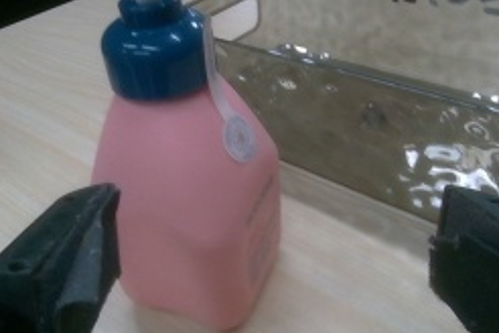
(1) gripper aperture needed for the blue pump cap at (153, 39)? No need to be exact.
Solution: About 3 centimetres.
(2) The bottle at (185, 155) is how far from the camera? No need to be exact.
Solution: About 15 centimetres.
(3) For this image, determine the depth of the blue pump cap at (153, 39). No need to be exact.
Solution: About 14 centimetres.
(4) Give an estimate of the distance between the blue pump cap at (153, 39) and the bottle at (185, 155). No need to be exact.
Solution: About 4 centimetres.
